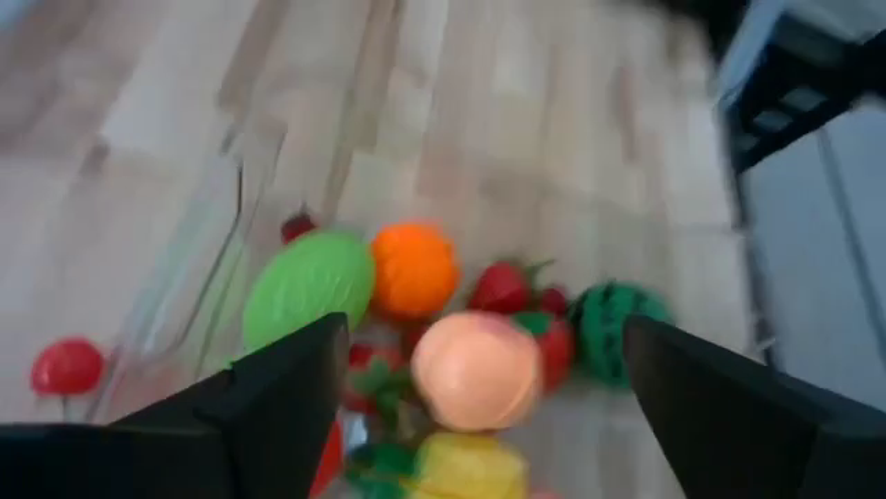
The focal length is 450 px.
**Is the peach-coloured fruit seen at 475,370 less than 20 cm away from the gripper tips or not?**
Yep

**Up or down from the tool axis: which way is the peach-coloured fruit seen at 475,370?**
Down

